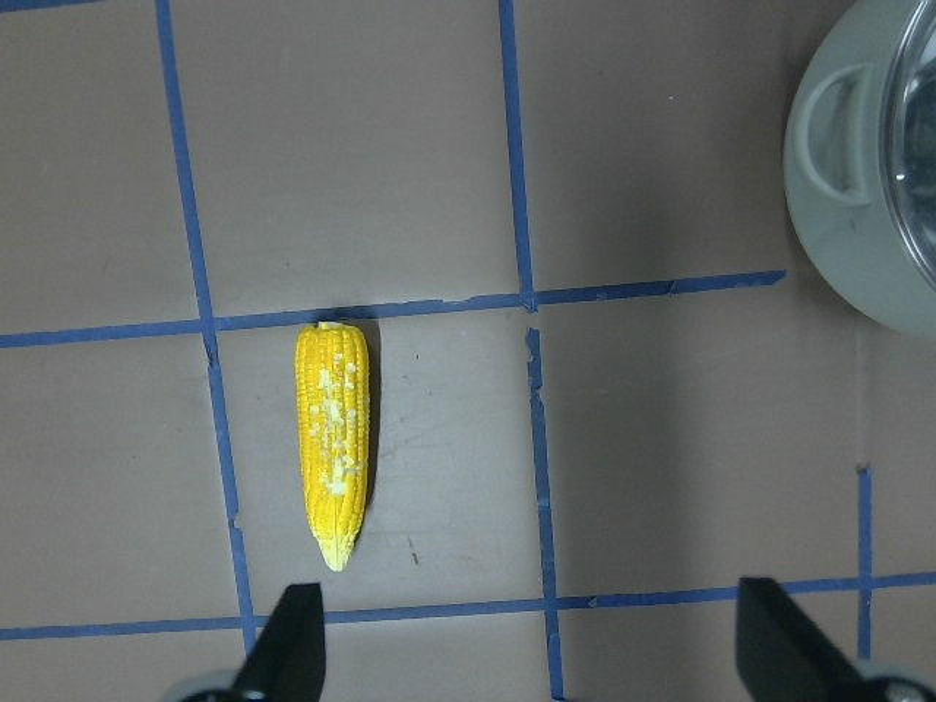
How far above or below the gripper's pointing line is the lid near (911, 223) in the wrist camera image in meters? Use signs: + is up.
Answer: 0.103
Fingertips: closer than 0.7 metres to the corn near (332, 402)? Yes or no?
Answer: Yes
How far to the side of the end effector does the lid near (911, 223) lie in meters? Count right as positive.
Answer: 0.212
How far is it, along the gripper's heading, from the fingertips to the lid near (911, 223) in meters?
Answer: 0.201
